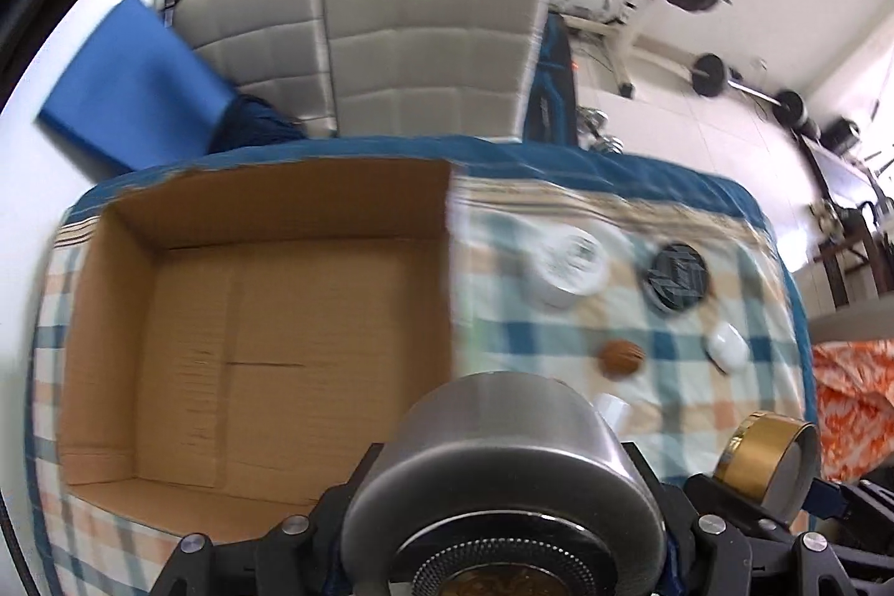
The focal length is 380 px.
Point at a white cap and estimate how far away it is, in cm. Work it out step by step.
Position in the image: (565, 264)
Endpoints: (529, 255), (606, 280)
Size in the image = √((606 − 529)² + (280 − 255)²) = 81 px
Actual size ≈ 7.3 cm
Distance from the camera = focal length × actual size / size in the image = 380 × 7.3 / 81 = 34.2 cm
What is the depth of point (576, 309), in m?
0.351
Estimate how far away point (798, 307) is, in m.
0.390
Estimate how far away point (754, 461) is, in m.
0.126
